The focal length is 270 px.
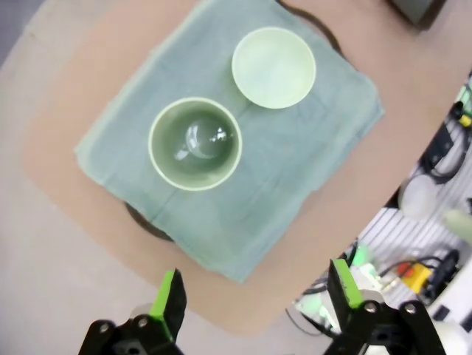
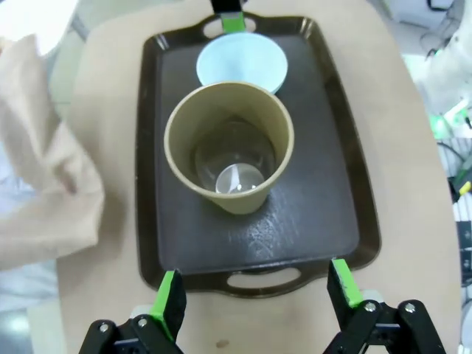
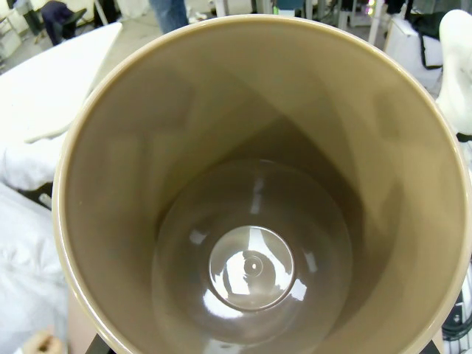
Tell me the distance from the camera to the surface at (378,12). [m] 1.759 m
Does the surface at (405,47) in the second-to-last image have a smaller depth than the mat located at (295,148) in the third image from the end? no
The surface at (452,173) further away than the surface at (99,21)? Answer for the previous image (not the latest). no
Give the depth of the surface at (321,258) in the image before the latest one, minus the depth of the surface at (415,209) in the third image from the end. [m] -0.238 m
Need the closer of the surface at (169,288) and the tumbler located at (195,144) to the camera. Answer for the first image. the surface at (169,288)
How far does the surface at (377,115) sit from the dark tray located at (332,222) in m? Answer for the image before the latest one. 0.180 m
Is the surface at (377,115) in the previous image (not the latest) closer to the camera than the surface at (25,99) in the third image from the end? yes
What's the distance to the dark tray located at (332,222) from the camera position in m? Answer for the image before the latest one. 0.313 m
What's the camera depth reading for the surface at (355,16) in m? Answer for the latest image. 2.353 m
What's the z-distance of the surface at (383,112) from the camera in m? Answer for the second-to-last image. 0.353 m
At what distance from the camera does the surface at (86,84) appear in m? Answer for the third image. 0.700 m
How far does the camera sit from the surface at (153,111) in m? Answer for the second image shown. 0.370 m
